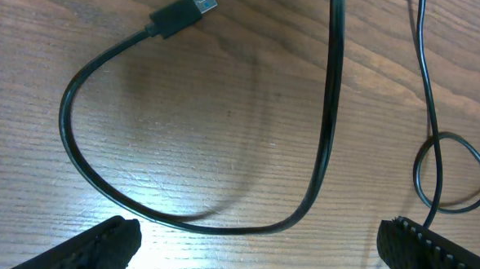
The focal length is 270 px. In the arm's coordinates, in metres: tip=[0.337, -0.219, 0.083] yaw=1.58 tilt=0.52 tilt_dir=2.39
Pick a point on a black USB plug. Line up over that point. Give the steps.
Black USB plug: pixel (174, 17)
Spot straight below the gripper: (209, 176)
Error right in the image ≈ -0.021 m
Error up in the image ≈ 0.100 m
Image right, in the arm's axes = (cos(yaw), sin(yaw)) = (cos(1.58), sin(1.58)) = (-0.009, 1.000)
Image up, in the arm's axes = (-sin(yaw), cos(yaw)) = (-1.000, -0.009)
Move = error right · image right + error up · image up = -0.021 · (-0.009, 1.000) + 0.100 · (-1.000, -0.009) = (-0.100, -0.022) m
Target = tip + move = (0.337, -0.219) + (-0.100, -0.022) = (0.237, -0.241) m
Distance to move = √((-0.100)² + (-0.022)²) = 0.102 m
Lined up already (within 0.02 m)? 0.102 ≥ 0.02, so no
